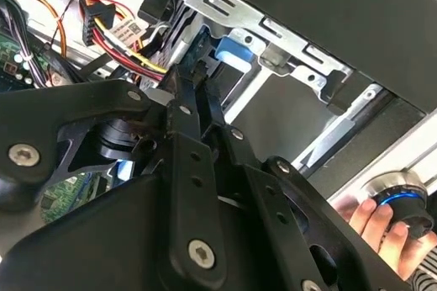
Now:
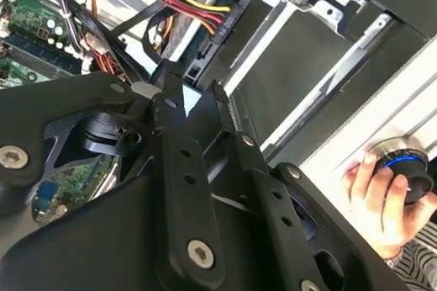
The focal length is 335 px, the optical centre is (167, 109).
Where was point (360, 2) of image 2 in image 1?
[346, 72]
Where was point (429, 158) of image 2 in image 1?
[429, 193]
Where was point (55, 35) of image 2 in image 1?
[24, 70]
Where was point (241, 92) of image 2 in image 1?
hidden
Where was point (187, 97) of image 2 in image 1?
hidden
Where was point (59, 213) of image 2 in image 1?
hidden
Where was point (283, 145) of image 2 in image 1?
hidden
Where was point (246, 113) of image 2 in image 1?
hidden
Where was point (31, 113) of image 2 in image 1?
on the gripper
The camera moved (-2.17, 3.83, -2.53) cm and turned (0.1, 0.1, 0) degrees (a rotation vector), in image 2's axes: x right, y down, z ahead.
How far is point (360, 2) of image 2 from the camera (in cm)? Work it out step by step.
Match in image 1: (346, 72)
Lens distortion: small
With the camera's turn undone = (346, 72) rotated by (-0.1, -0.1, 0) degrees = (345, 73)
Disparity in y = 73 - 2 = 71 px
Pixels from centre = 73 - 109 = -36 px
Depth = (focal length * move down - pixels from centre * move ahead) / disparity = (335 * 3.83 - (-36) * (-2.53)) / 71 = (1283.05 - 91.08) / 71 = 1191.97 / 71 = 16.8 cm
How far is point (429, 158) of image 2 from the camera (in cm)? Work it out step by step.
Match in image 1: (429, 193)
Lens distortion: too large to triangulate
Estimated depth: about 42.9 cm
